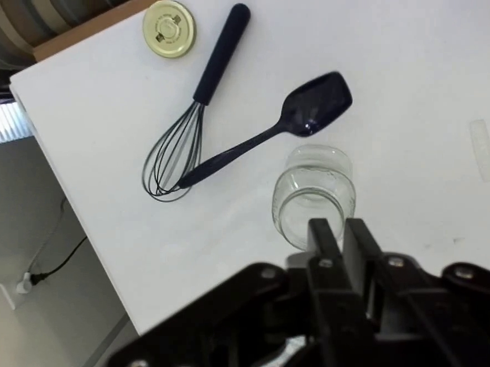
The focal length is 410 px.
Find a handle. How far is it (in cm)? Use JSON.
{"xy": [235, 18], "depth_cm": 47.4}
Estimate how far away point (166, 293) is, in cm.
64.1
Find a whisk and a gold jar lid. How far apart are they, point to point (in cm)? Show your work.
Whisk: pixel (171, 162), depth: about 56.3 cm
Gold jar lid: pixel (168, 22), depth: about 49.7 cm
Difference in the image plane: about 16.5 cm
Depth difference = 56.3 - 49.7 = 6.6 cm
Distance = sqrt(difference in the image plane^2 + depth difference^2) = sqrt(16.5^2 + 6.6^2) = 17.8 cm
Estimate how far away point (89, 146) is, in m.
0.576
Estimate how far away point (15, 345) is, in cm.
93.1
